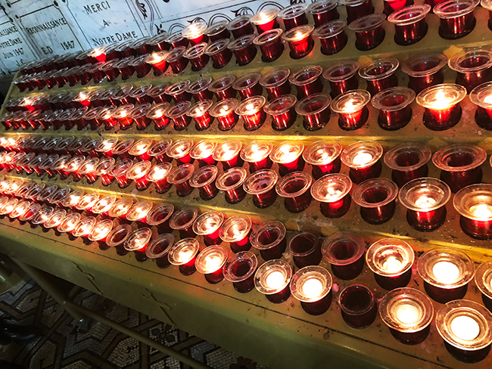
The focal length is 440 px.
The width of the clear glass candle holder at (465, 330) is 64 millimeters.
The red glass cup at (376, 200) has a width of 67 millimeters.
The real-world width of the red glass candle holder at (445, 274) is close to 72 millimeters.
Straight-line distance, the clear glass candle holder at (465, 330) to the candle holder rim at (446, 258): 91 millimeters.
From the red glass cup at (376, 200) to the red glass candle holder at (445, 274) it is 139 millimeters.
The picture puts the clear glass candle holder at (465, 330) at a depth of 544 millimeters.
